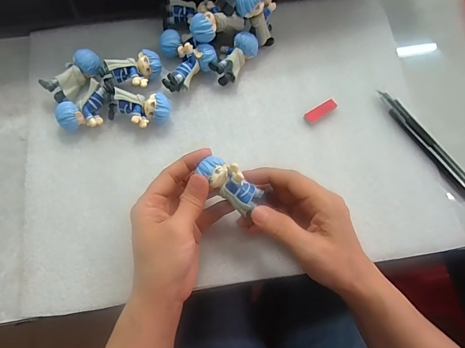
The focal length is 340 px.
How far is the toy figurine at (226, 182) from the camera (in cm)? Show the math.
Edges: (204, 158), (254, 208)
Physical size ≈ 5.7 cm
Apparent size = √((254 - 204)² + (208 - 158)²) = 71 px
Distance from the camera = focal length · physical size / apparent size = 340 · 5.7 / 71 = 27.3 cm
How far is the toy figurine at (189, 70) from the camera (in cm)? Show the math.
Edges: (166, 88), (214, 48)
Physical size ≈ 6.6 cm
Apparent size = √((214 - 166)² + (88 - 48)²) = 62 px
Distance from the camera = focal length · physical size / apparent size = 340 · 6.6 / 62 = 36.2 cm
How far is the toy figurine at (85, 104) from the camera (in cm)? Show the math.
Edges: (58, 123), (106, 86)
Physical size ≈ 6.0 cm
Apparent size = √((106 - 58)² + (123 - 86)²) = 61 px
Distance from the camera = focal length · physical size / apparent size = 340 · 6.0 / 61 = 33.4 cm
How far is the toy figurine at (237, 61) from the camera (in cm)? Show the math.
Edges: (255, 37), (217, 82)
Physical size ≈ 6.4 cm
Apparent size = √((255 - 217)² + (82 - 37)²) = 59 px
Distance from the camera = focal length · physical size / apparent size = 340 · 6.4 / 59 = 36.9 cm
